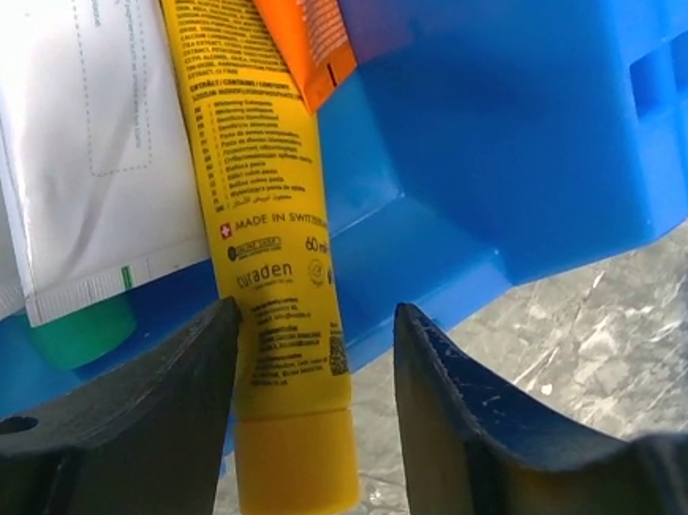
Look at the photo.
Q: Give an estimate of the distance between the spot at (252, 93) and the spot at (113, 171). (in cm)
A: roughly 3.8 cm
Q: Say whether the spot at (113, 171) is located less than 20 cm from the camera that shot this. Reply YES or NO.
A: YES
Q: Which sits in front relative to the camera, the spot at (260, 310) or the spot at (211, 507)?
A: the spot at (211, 507)
